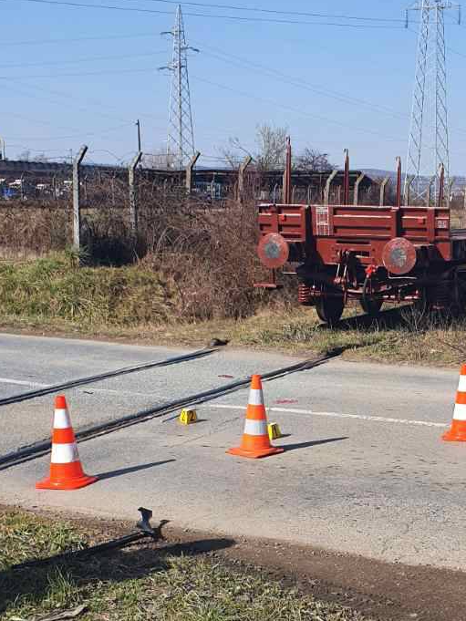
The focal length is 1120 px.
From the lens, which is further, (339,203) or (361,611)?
(339,203)

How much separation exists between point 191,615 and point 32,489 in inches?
120

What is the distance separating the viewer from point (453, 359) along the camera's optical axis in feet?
45.0

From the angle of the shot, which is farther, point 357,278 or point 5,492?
point 357,278

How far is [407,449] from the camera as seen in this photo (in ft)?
29.3

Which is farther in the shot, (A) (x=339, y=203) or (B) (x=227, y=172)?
(B) (x=227, y=172)

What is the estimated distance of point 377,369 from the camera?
13.2 metres

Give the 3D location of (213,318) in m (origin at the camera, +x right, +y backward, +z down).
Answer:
(-0.32, -19.44, 0.15)

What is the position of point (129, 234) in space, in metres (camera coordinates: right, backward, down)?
(-2.00, -22.38, -1.45)

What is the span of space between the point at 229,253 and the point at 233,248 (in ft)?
0.43

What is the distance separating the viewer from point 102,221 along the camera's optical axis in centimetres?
2249

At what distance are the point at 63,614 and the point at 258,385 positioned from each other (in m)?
3.83

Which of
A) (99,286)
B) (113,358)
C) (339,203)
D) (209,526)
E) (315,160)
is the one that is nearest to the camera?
(209,526)

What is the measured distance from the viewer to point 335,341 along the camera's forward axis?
15120 millimetres

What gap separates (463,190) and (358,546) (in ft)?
44.6

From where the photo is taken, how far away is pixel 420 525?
6.73 m

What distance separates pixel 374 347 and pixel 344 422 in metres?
4.64

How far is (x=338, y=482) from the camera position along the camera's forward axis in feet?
25.8

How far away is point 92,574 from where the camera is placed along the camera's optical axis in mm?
5900

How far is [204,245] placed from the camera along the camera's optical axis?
69.9ft

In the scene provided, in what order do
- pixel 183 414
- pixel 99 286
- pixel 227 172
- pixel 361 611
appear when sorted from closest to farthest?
pixel 361 611 → pixel 183 414 → pixel 99 286 → pixel 227 172

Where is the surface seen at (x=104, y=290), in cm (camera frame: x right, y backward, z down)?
(-230, -2073, -34)

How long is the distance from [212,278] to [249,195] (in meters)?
3.70
